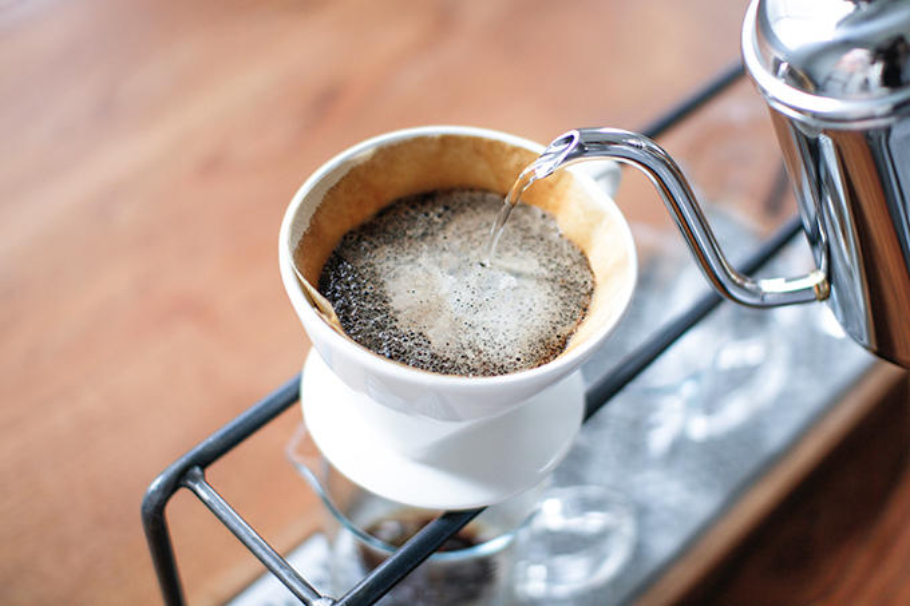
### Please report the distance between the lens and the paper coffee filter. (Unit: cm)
Roughly 38.6 cm from the viewpoint.

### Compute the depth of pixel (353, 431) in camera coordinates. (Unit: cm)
I'd say 37.2 cm.

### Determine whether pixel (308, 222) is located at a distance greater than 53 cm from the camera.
nope

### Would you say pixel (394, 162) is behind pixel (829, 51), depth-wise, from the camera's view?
yep

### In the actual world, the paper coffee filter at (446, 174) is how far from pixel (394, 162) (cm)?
Looks like 2.0 cm.

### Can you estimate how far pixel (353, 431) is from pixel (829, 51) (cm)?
About 18.5 cm, straight-line.

